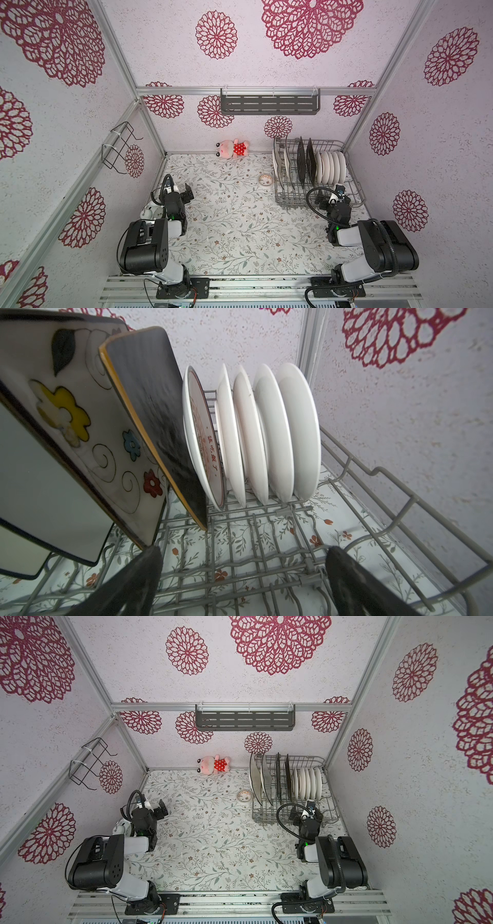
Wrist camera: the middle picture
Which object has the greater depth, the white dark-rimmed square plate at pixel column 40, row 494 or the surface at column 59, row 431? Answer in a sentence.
Comparing the white dark-rimmed square plate at pixel column 40, row 494 with the surface at column 59, row 431, the object at greater depth is the white dark-rimmed square plate at pixel column 40, row 494.

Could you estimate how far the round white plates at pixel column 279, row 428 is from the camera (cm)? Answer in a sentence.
The distance from the camera to the round white plates at pixel column 279, row 428 is 16.5 cm.

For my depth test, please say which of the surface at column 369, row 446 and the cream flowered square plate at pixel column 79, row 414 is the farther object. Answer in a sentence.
As for the surface at column 369, row 446 and the cream flowered square plate at pixel column 79, row 414, the farther away is the surface at column 369, row 446.

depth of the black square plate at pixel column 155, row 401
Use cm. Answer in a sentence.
From where the picture was taken, the black square plate at pixel column 155, row 401 is about 16.2 cm away.

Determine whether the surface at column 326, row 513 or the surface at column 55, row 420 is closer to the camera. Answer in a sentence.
For the surface at column 326, row 513 versus the surface at column 55, row 420, closer to the camera is the surface at column 55, row 420.

